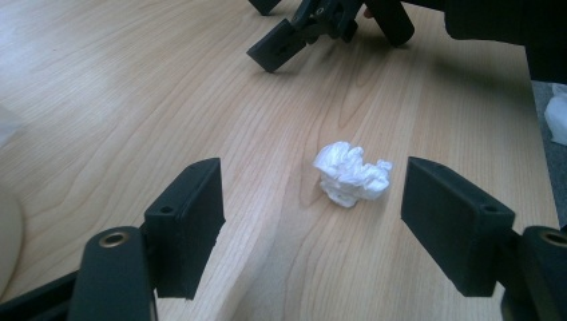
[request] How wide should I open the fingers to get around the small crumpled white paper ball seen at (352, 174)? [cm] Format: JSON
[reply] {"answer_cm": 3.8}
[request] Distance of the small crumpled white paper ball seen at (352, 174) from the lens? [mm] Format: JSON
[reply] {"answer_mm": 142}
